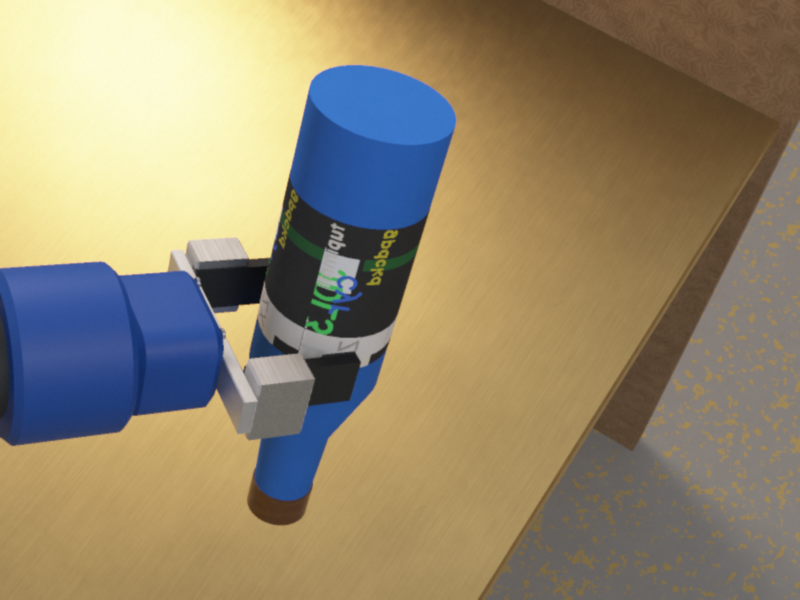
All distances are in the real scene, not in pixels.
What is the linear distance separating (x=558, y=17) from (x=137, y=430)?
45.9 cm

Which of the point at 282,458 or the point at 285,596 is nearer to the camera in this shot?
the point at 282,458

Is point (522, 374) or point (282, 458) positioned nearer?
point (282, 458)

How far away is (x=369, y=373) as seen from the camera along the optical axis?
586mm

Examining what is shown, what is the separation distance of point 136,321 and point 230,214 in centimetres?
43.3

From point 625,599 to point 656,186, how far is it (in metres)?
0.717

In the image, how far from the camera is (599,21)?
3.388ft

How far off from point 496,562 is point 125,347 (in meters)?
0.401

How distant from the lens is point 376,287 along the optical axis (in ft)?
1.802

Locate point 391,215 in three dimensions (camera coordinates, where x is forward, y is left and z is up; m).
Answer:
(0.527, 0.003, 0.033)

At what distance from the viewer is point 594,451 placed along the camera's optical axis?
5.337 feet

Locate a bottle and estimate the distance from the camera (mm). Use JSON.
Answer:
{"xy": [344, 250], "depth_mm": 534}

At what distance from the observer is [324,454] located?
0.880m

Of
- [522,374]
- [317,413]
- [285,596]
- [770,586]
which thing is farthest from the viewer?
[770,586]

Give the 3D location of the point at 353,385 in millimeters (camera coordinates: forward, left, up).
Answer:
(571, 20, -37)

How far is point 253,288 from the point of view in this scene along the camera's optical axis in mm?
607

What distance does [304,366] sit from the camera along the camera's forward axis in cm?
54.6

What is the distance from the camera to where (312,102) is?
0.515 m
